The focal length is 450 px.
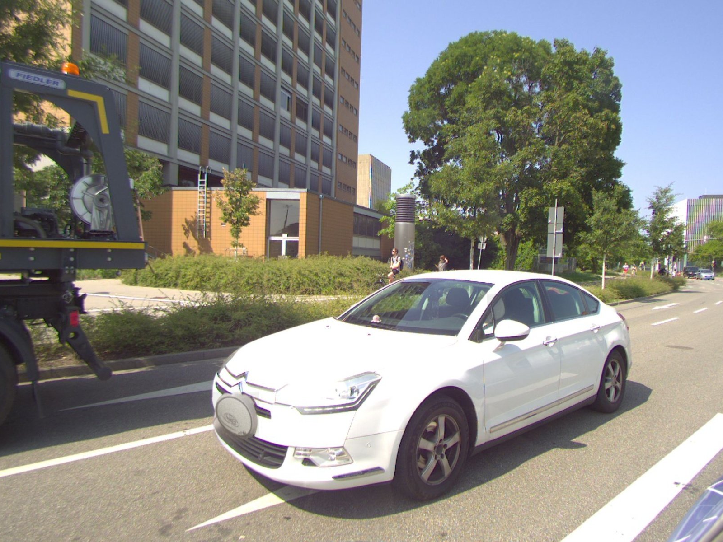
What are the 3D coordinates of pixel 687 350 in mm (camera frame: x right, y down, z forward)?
(5991, 1406, 8243)

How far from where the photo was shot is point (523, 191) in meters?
32.3

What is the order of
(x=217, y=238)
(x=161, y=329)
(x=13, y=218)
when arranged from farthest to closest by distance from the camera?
(x=217, y=238) → (x=161, y=329) → (x=13, y=218)

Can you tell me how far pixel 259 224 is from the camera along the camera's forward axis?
25863 mm

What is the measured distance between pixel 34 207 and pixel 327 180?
51.4 metres

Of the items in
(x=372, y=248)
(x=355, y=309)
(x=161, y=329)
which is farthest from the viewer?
(x=372, y=248)

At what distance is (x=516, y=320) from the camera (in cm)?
404

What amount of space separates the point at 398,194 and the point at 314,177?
33727 mm

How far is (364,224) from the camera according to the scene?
3317cm

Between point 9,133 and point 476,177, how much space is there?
10629 millimetres

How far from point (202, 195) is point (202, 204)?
1.71ft

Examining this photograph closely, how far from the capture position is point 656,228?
1146 inches

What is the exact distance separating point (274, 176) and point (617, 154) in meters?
29.3

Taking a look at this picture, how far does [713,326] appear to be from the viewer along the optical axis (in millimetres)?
11596

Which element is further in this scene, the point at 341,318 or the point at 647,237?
the point at 647,237

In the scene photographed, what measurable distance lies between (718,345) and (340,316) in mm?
8470

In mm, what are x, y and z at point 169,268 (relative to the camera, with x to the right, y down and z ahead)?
(-8186, -87, 19104)

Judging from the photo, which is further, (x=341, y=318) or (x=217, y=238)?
(x=217, y=238)

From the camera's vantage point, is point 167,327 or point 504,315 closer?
point 504,315

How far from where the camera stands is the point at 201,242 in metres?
26.8

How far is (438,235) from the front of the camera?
44.9m

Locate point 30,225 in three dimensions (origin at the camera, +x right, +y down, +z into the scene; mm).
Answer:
(-3995, -534, 5417)

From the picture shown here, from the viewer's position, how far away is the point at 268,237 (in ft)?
85.5
